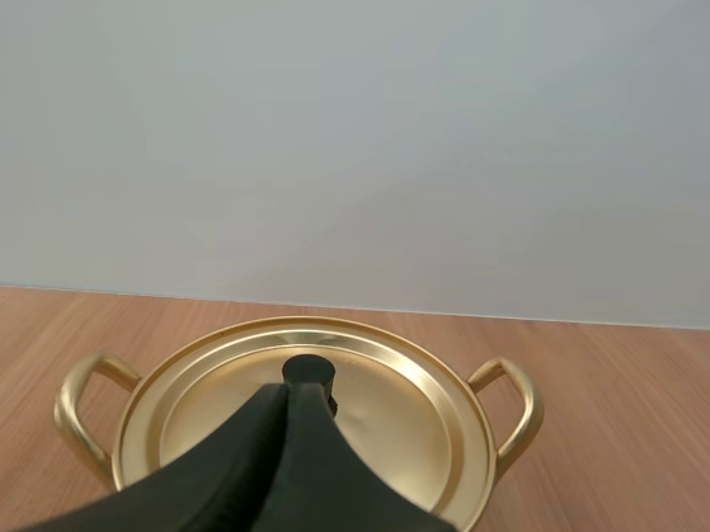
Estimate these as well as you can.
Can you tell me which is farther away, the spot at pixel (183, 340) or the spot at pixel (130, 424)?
the spot at pixel (183, 340)

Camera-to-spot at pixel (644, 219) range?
425 millimetres

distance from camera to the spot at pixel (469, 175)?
400 millimetres

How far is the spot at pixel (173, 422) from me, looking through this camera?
222 millimetres

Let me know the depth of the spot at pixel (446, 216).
415 millimetres

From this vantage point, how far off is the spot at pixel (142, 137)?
374 millimetres

